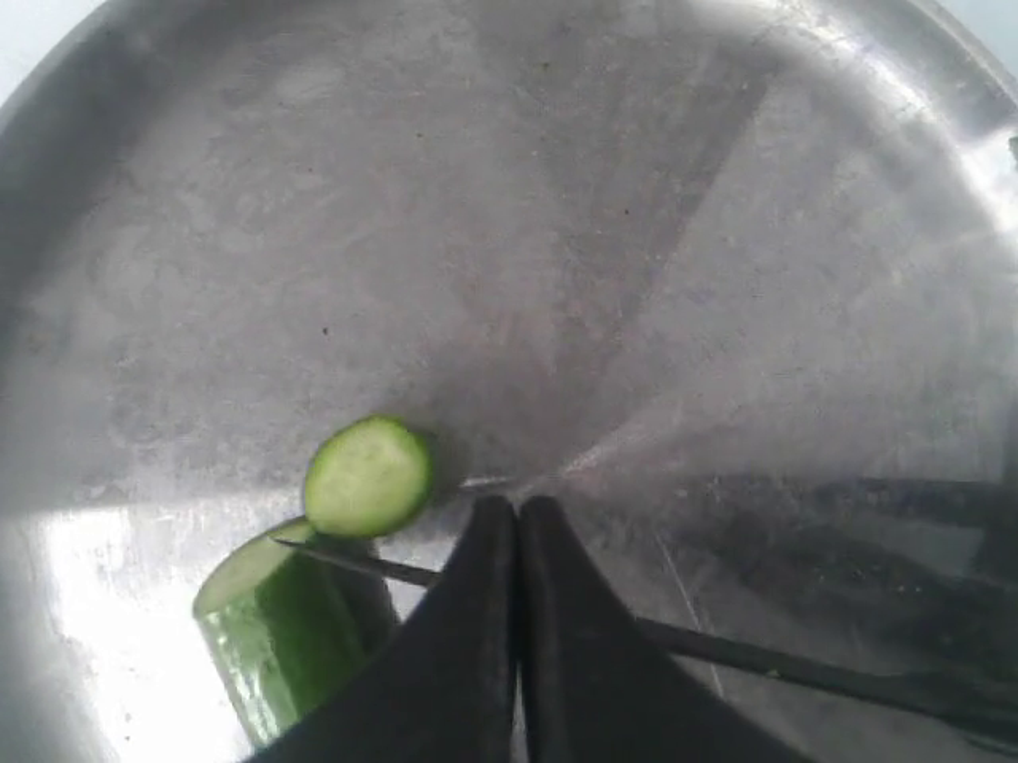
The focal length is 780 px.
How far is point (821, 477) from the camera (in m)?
0.168
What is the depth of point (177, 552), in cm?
15.9
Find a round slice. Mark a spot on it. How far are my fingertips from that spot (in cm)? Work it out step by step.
Where the fingertips would meet: pixel (517, 555), depth ≈ 12.0 cm
Round slice: pixel (355, 472), depth ≈ 14.5 cm
Forward = object depth - fingertip depth = 14.5 - 12.0 = 2.5 cm
Right of the fingertips ≈ -3.0 cm
Down from the fingertips ≈ -0.9 cm
Straight-line distance = sqrt(forward^2 + right^2 + down^2) = sqrt(2.5^2 + (-3.0)^2 + (-0.9)^2) = 4.0 cm
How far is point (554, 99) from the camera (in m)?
0.171
